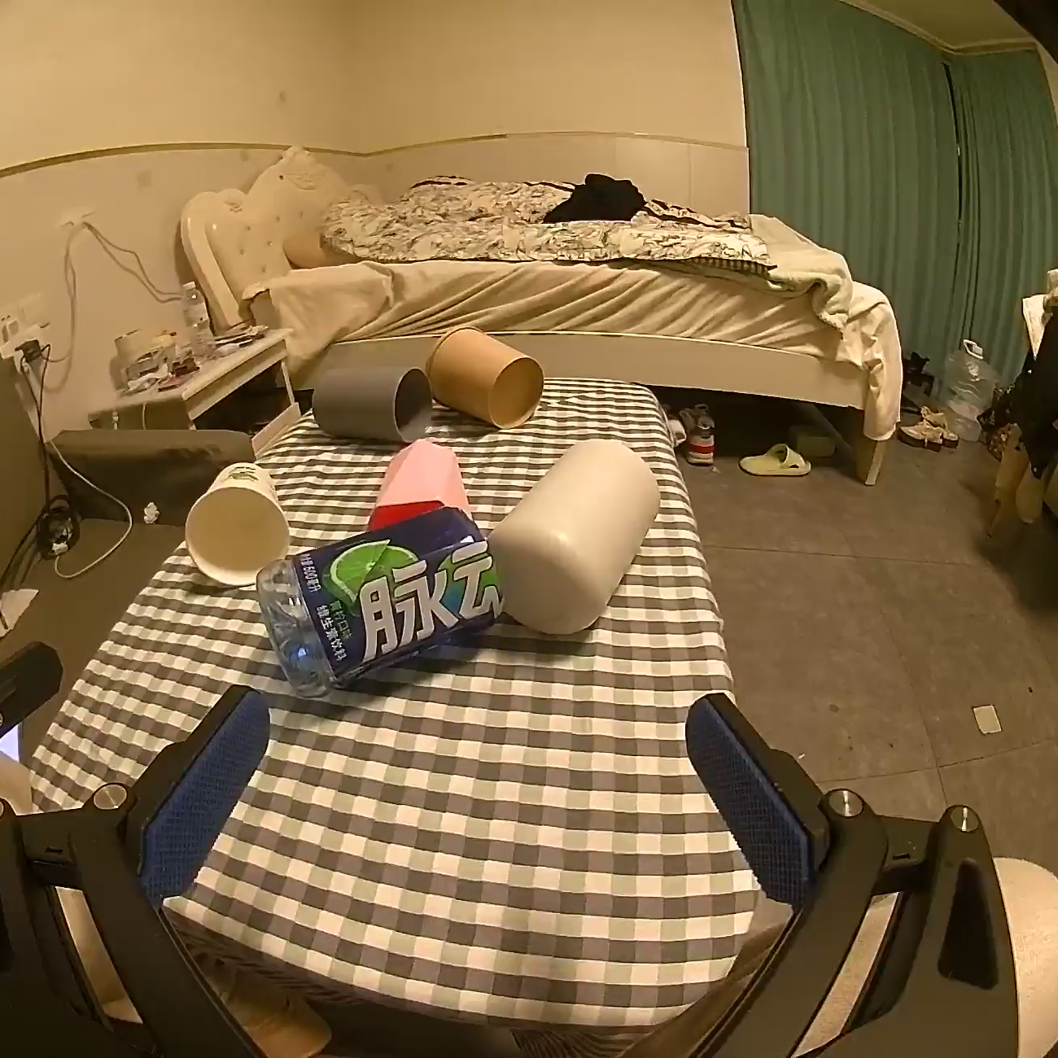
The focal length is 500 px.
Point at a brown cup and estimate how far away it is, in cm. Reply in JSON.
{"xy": [485, 377], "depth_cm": 42.9}
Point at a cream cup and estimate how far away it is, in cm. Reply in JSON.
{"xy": [574, 546], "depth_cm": 23.1}
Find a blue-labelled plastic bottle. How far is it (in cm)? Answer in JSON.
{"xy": [383, 599], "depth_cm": 22.0}
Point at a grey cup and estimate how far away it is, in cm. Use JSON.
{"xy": [371, 401], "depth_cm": 42.9}
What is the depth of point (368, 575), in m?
0.220
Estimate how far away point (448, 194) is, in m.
1.616
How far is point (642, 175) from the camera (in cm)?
197.2
